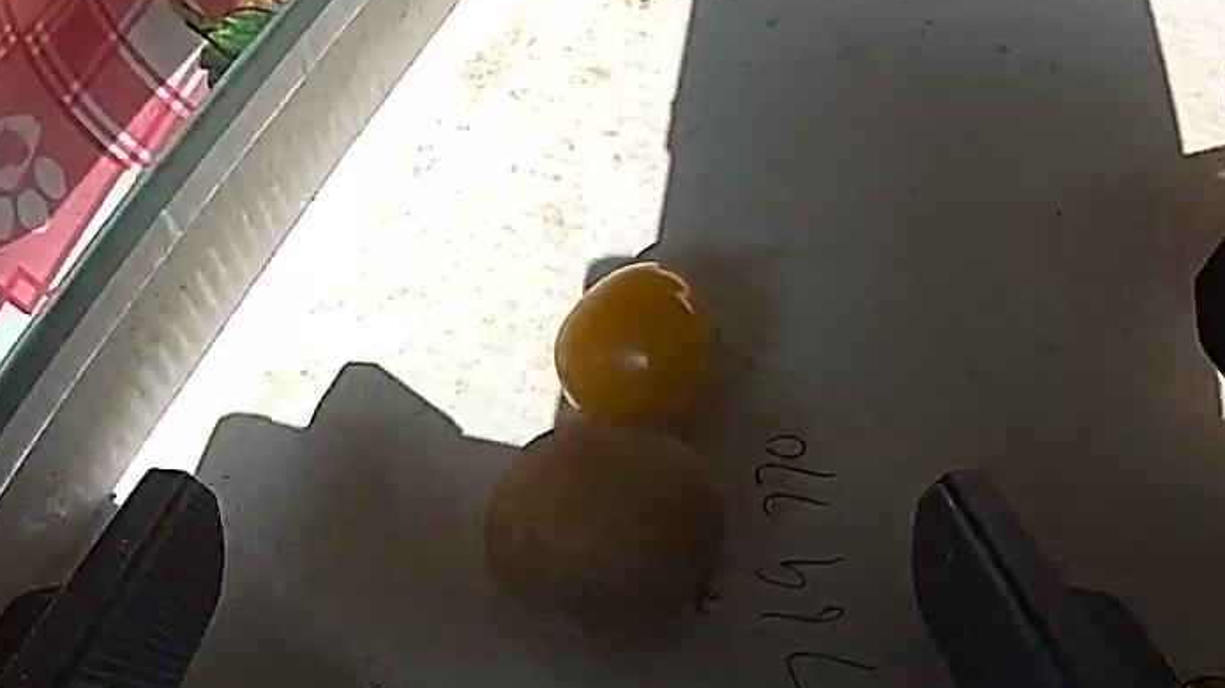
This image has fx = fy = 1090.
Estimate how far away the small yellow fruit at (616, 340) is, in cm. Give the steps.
True span: about 2.1 cm
Opposite edges: (556, 332), (721, 355)
Apparent span = sqrt((721 - 556)^2 + (355 - 332)^2) = 167 px
Distance from the camera = focal length * true span / apparent span = 1090 * 2.1 / 167 = 13.7 cm
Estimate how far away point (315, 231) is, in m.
0.165
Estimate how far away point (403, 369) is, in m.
0.150
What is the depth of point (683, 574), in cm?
11.3
